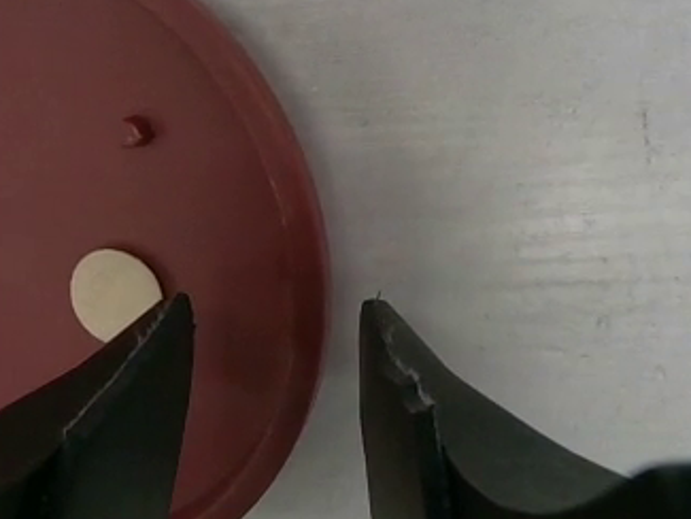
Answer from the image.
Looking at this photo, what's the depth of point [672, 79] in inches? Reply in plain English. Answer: It's roughly 6.2 inches from the lens.
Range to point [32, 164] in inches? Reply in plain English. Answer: It's 6.7 inches away.
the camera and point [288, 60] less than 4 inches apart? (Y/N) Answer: N
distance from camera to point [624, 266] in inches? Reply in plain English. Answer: I'd say 6.6 inches.
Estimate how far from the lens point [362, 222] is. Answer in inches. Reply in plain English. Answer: Somewhere near 6.8 inches.
